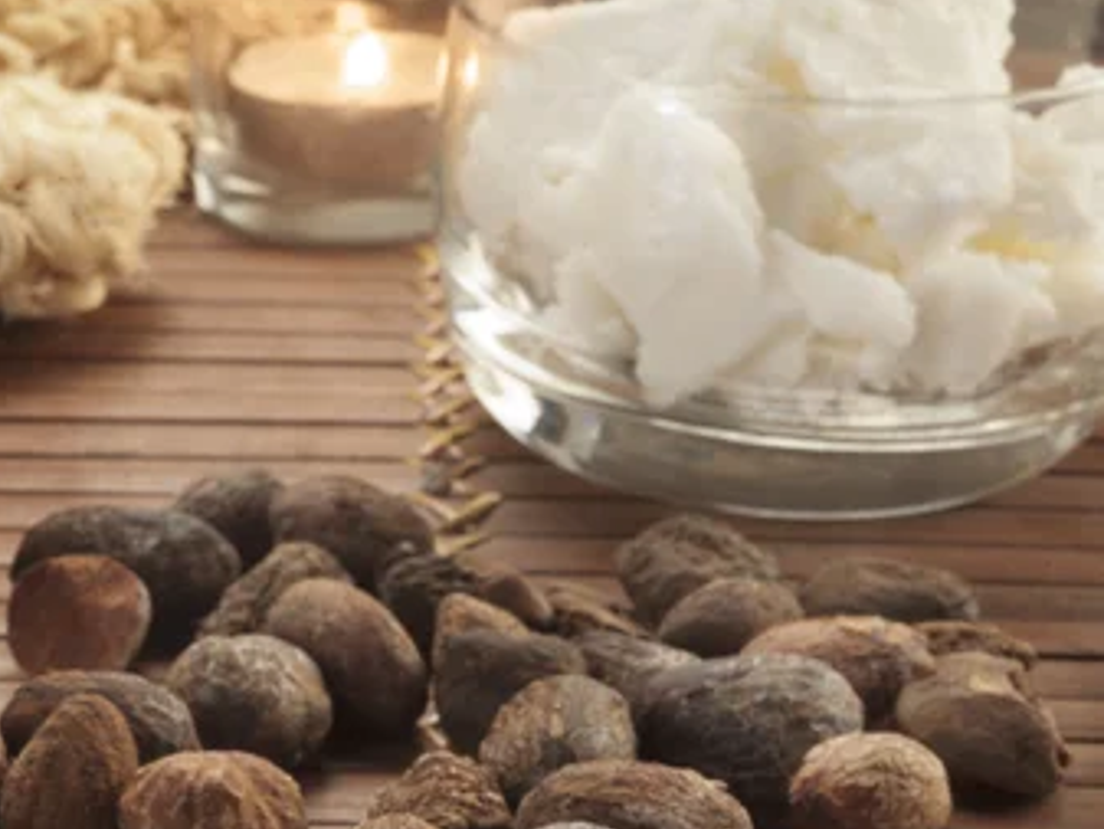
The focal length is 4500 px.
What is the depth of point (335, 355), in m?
0.801
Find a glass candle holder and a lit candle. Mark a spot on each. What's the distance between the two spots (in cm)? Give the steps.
Glass candle holder: pixel (329, 27), depth ~ 86.8 cm
Lit candle: pixel (339, 106), depth ~ 84.8 cm
Difference across the image ~ 1.7 cm
Depth difference = 86.8 - 84.8 = 2.0 cm
Straight-line distance = sqrt(difference across the image**2 + depth difference**2) = sqrt(1.7**2 + 2.0**2) = 2.6 cm
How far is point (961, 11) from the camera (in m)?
0.725
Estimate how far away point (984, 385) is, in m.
0.718
